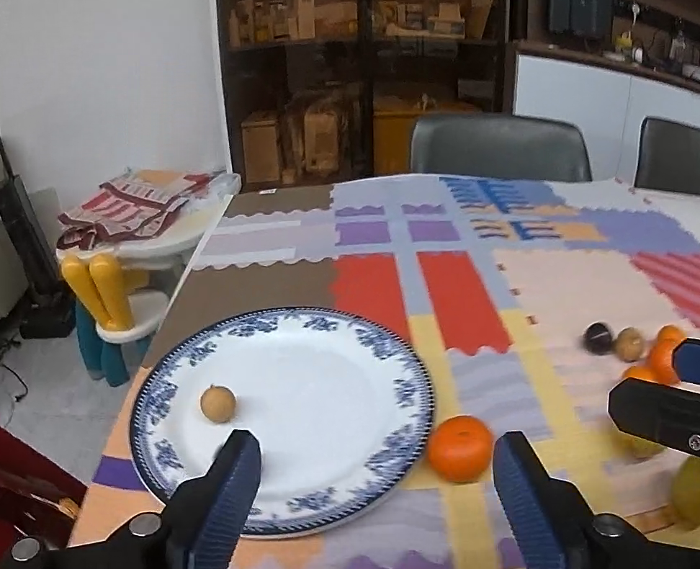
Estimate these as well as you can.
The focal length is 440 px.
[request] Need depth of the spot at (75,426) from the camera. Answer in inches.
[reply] 46.9 inches.
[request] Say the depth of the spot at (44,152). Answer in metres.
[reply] 1.483 metres.
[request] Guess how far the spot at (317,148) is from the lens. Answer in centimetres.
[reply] 138.7 centimetres.
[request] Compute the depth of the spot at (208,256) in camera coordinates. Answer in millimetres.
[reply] 519 millimetres.
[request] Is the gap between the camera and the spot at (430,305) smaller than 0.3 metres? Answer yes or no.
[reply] No.
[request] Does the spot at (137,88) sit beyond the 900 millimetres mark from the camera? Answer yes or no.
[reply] Yes.
